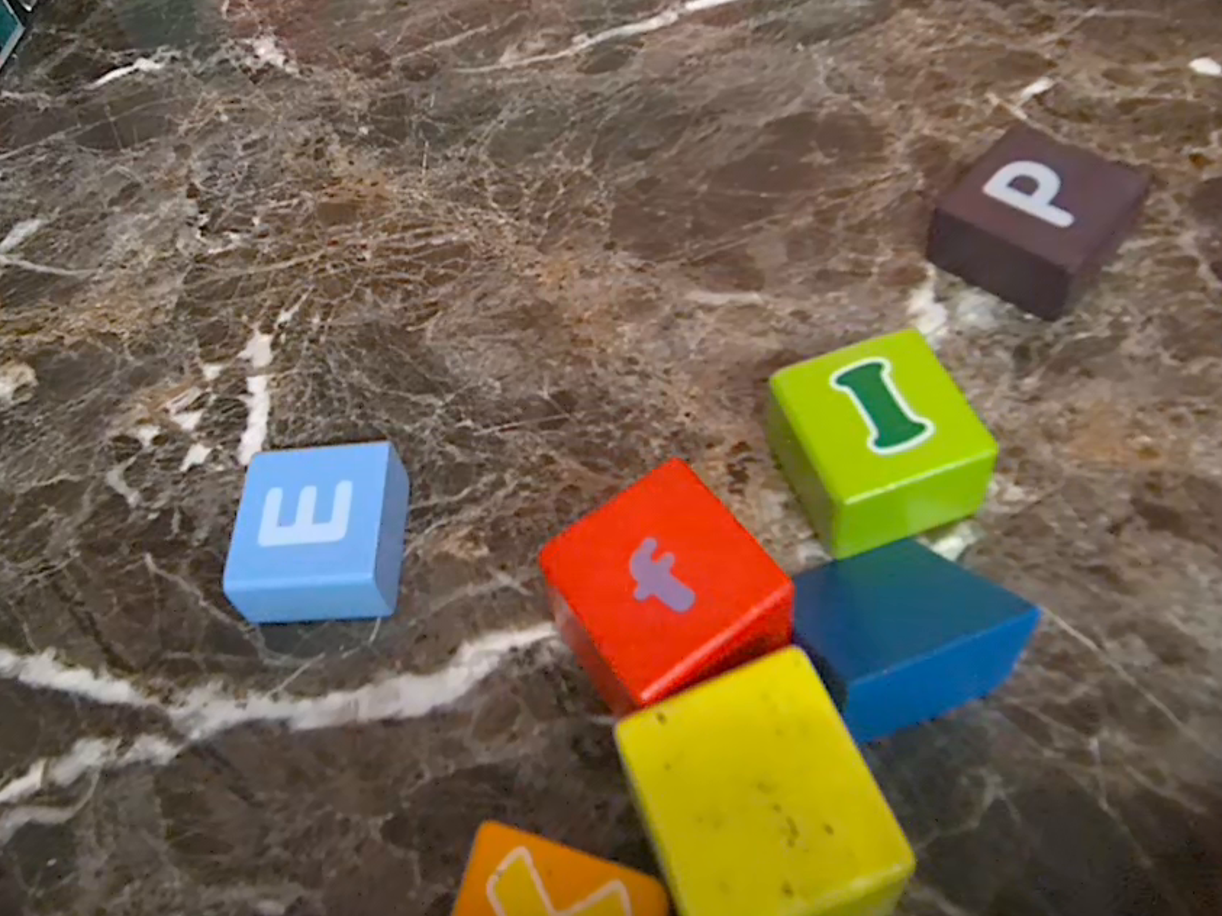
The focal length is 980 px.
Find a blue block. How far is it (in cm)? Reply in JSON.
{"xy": [326, 500], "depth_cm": 18.8}
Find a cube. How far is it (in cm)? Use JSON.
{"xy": [664, 584], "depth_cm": 14.8}
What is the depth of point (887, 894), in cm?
12.4
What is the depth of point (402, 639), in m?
0.184
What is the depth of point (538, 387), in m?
0.214
